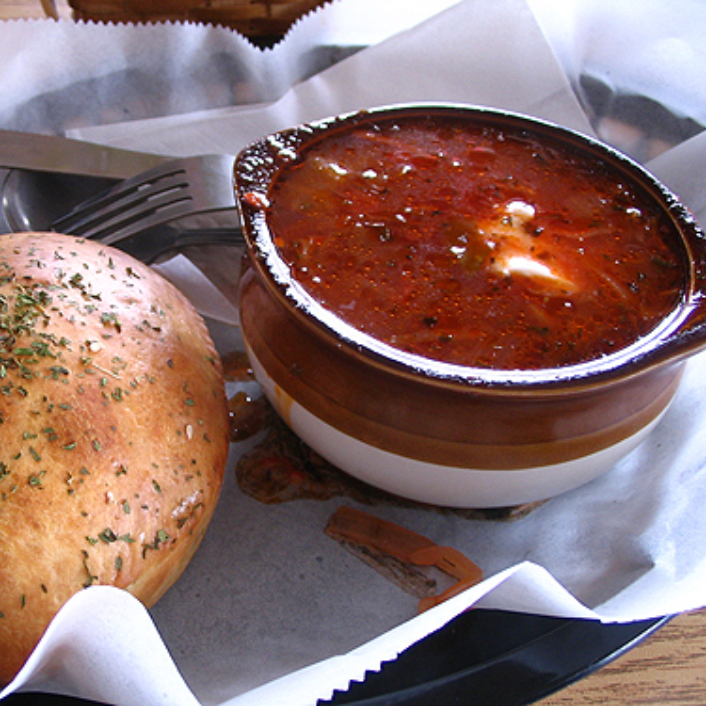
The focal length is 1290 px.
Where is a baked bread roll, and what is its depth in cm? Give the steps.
Location: (44, 433)
Endpoints: (6, 682), (70, 238)
Span in the image = sqrt((70 - 6)**2 + (682 - 238)**2) = 449 px
Actual span ~ 11.1 cm
Depth = focal length * actual span / span in the image = 1290 * 11.1 / 449 = 31.9 cm
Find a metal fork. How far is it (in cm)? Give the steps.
Location: (157, 200)
Endpoints: (49, 228), (230, 179)
Span in the image = sqrt((230 - 49)**2 + (228 - 179)**2) = 188 px
Actual span ~ 6.1 cm
Depth = focal length * actual span / span in the image = 1290 * 6.1 / 188 = 41.9 cm
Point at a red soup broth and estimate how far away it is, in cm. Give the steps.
Location: (475, 241)
Endpoints: (268, 200), (682, 283)
Span in the image = sqrt((682 - 268)**2 + (283 - 200)**2) = 422 px
Actual span ~ 10.9 cm
Depth = focal length * actual span / span in the image = 1290 * 10.9 / 422 = 33.3 cm
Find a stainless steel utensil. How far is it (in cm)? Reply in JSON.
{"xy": [16, 153], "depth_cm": 42.9}
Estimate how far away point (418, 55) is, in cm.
45.7
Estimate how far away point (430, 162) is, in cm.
36.1
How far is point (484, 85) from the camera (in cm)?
45.6
